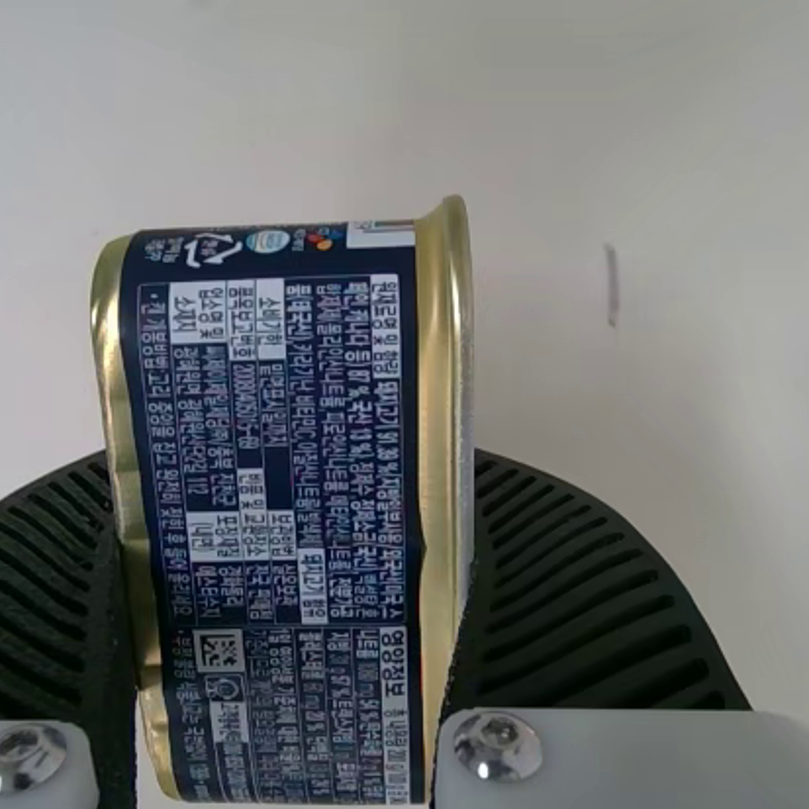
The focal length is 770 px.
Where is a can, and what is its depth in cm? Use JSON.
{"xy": [283, 363], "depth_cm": 9.4}
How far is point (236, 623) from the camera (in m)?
0.10
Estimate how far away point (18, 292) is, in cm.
22.3
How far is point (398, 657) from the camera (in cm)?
10.3
